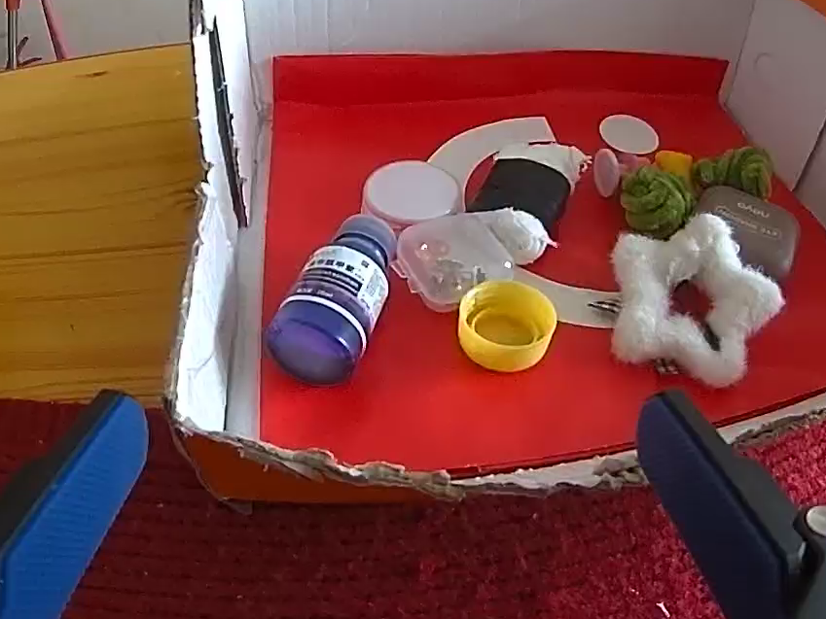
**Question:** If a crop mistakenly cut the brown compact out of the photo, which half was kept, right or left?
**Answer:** left

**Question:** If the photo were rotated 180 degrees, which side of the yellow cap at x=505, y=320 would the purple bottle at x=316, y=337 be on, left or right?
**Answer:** right

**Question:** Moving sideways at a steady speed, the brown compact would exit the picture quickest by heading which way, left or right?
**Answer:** right

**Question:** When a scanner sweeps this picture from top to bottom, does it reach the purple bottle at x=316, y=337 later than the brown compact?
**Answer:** yes

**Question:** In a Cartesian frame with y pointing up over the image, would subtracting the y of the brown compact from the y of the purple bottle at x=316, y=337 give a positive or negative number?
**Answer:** negative

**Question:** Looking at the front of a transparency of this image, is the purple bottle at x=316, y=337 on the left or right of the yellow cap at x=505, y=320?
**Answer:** left

